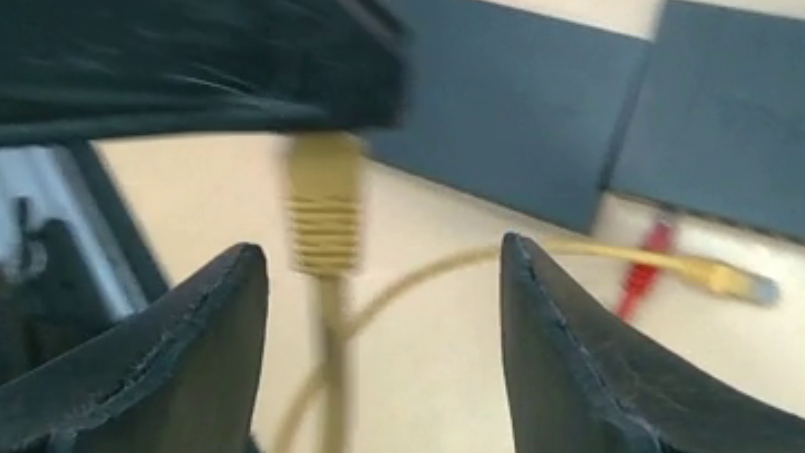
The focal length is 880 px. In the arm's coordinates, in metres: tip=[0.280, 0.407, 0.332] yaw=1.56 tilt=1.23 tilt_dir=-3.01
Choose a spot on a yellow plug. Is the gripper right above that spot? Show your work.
Yellow plug: at (327, 203)
Spot straight below the gripper: (381, 259)
Error right in the picture ≈ -0.007 m
Error up in the picture ≈ 0.008 m
Picture right, in the arm's axes = (cos(yaw), sin(yaw)) = (cos(1.56), sin(1.56)) = (0.011, 1.000)
Picture up, in the arm's axes = (-sin(yaw), cos(yaw)) = (-1.000, 0.011)
Move = error right × picture right + error up × picture up = -0.007 × (0.011, 1.000) + 0.008 × (-1.000, 0.011) = (-0.008, -0.007) m
Goal = tip + move = (0.280, 0.407) + (-0.008, -0.007) = (0.272, 0.400) m
Length of the move = √((-0.008)² + (-0.007)²) = 0.011 m
Lined up (within 0.02 m)? 0.011 < 0.02, so yes
